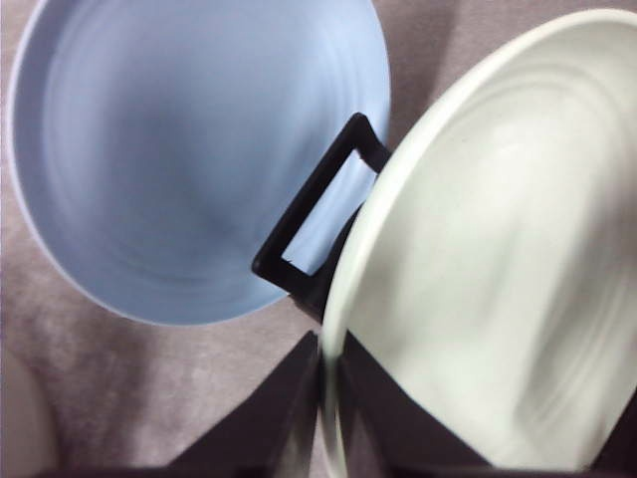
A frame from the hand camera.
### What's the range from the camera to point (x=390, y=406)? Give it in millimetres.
85 mm.

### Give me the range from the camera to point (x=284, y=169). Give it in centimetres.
26.5 cm.

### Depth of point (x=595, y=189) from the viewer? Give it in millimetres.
181 mm.

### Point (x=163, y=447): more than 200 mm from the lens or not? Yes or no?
Yes.

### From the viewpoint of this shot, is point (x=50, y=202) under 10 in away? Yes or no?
Yes.

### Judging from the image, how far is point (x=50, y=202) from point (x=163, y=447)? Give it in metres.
0.196 m.

